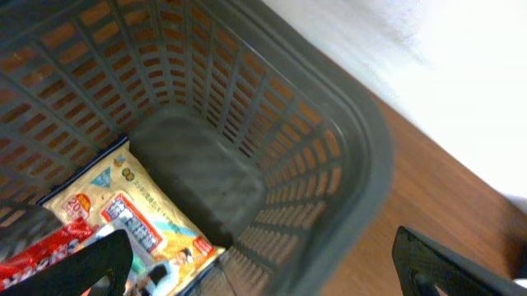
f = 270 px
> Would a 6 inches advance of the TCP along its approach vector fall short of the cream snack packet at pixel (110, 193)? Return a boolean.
true
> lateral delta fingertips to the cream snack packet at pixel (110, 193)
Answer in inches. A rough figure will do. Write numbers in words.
eight inches to the left
